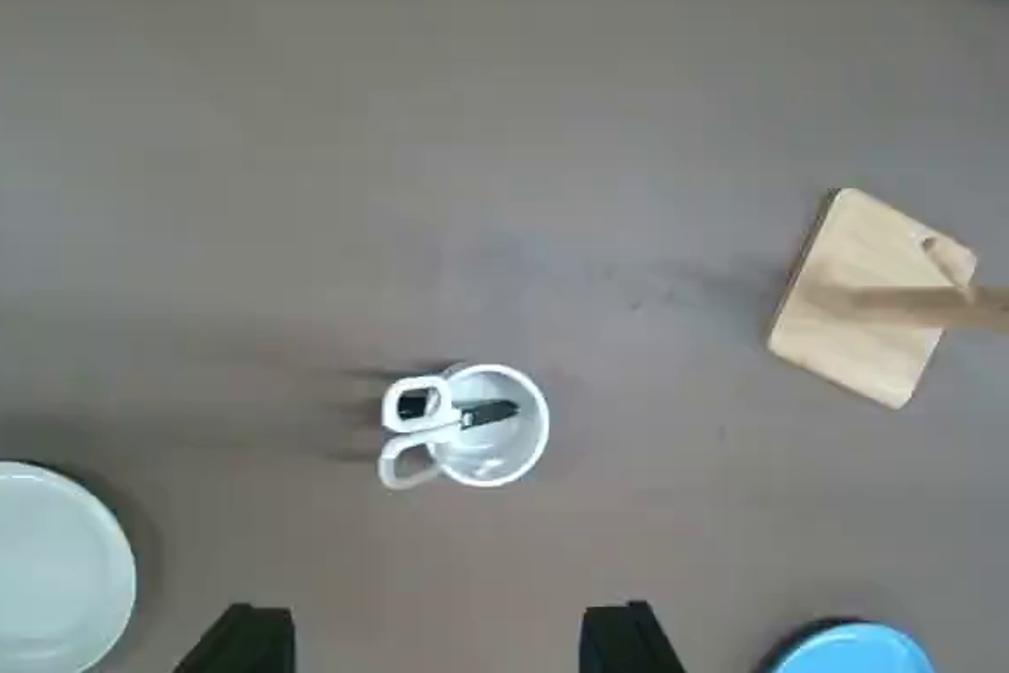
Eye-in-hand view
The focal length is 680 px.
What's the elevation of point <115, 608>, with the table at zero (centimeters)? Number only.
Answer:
1.9
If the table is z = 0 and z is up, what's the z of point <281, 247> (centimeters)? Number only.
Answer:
0.0
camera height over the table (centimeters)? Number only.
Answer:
58.7
